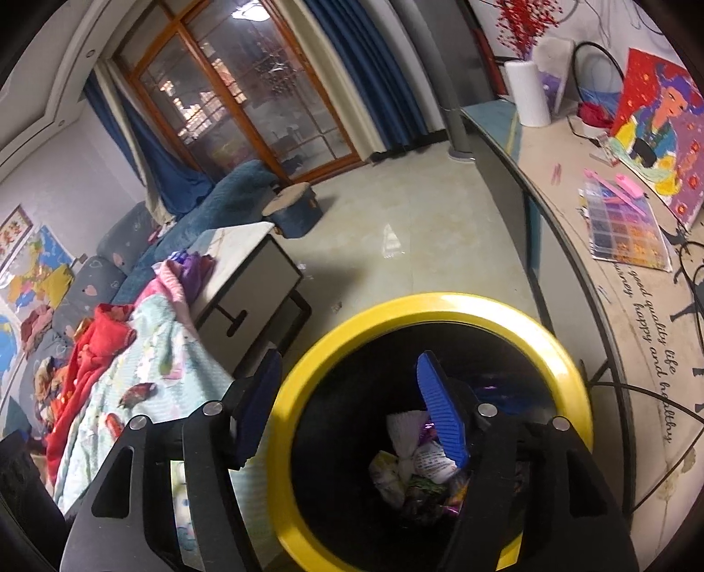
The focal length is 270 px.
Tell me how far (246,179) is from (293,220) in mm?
768

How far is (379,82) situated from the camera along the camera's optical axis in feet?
4.350

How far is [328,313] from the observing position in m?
1.073

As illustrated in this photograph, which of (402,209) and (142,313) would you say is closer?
(142,313)

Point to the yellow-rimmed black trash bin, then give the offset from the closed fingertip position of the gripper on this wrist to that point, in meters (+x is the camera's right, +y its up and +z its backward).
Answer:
[440,304], offset (0.081, 0.023, -0.106)

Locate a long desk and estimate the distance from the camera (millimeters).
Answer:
(572, 211), 306 millimeters

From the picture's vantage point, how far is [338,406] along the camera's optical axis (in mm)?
278

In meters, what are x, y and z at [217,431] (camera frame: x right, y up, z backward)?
(-0.039, -0.042, -0.065)

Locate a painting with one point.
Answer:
(656, 128)

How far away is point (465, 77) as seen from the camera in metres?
1.026

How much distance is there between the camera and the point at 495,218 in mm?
986

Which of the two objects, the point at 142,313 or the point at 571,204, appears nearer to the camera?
the point at 571,204

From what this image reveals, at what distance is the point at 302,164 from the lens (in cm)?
230.4

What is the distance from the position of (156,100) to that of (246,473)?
125.95 inches

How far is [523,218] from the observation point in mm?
499

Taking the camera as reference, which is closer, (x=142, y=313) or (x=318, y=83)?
(x=142, y=313)

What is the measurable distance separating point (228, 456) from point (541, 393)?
0.217 meters

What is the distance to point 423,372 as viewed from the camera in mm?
109

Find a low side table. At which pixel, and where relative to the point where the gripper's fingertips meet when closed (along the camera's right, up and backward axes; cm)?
[251, 264], offset (-31.8, 11.4, -69.8)

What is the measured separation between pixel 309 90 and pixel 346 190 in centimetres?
95.9

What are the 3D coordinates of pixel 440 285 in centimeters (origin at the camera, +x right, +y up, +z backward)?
(31.5, 1.1, -91.1)
